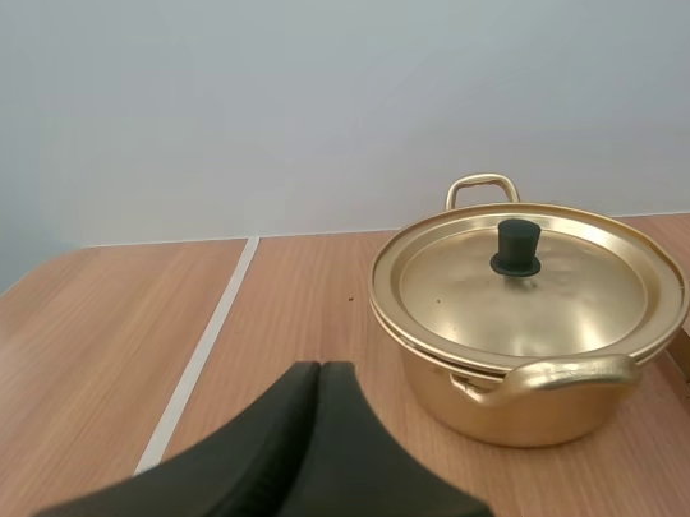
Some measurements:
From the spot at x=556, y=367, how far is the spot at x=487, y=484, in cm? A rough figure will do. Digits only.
9
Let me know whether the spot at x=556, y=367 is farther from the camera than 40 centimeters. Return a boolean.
False
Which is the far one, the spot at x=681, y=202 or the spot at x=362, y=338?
spot at x=681, y=202
